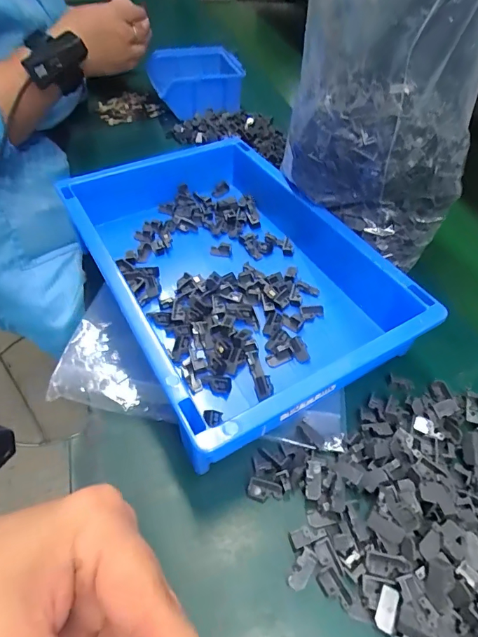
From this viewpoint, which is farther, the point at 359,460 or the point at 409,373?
the point at 409,373

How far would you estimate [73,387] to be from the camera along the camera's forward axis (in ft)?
1.081

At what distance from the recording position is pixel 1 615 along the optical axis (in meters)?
0.133

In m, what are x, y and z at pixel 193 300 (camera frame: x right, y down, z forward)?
(-0.039, -0.016, 0.367)

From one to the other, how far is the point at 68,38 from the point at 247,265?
1.106ft

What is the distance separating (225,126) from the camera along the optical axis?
58.0 cm

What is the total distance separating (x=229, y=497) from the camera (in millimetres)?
300

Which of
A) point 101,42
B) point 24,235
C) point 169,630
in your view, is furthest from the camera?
point 24,235

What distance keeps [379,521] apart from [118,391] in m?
0.200

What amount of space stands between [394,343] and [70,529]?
0.228 meters

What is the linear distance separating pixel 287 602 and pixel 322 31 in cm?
42.5

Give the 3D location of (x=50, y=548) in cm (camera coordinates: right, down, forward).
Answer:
(-6.2, 7.5, 14.3)

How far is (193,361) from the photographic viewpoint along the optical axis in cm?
33.6

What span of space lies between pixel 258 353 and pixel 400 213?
0.585ft

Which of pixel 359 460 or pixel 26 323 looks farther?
pixel 26 323

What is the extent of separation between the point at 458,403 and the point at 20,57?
56.8cm

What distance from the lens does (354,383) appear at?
13.28 inches

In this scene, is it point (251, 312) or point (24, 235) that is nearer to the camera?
point (251, 312)

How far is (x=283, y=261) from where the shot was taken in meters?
0.412

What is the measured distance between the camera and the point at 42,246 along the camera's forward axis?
0.618 m

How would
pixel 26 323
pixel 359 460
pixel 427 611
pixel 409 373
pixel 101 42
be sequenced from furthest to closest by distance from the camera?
pixel 26 323
pixel 101 42
pixel 409 373
pixel 359 460
pixel 427 611

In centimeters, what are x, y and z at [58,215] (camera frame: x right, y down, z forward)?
(-26.5, -15.2, 60.7)

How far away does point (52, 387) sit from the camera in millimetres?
330
